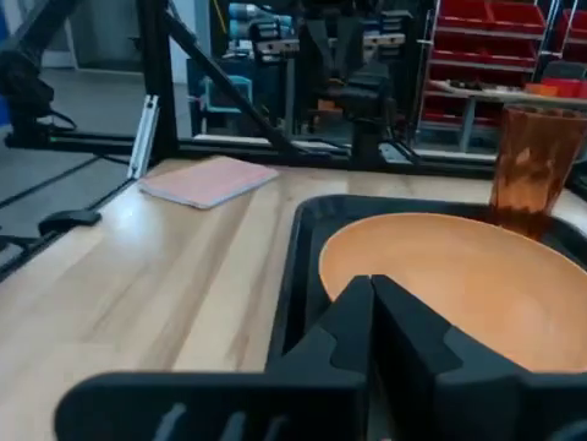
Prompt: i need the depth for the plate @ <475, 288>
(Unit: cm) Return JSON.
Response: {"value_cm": 36.8}

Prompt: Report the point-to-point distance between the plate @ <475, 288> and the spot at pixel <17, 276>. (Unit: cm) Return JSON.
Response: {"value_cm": 42.5}

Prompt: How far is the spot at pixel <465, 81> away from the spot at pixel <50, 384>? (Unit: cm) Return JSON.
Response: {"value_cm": 381.2}

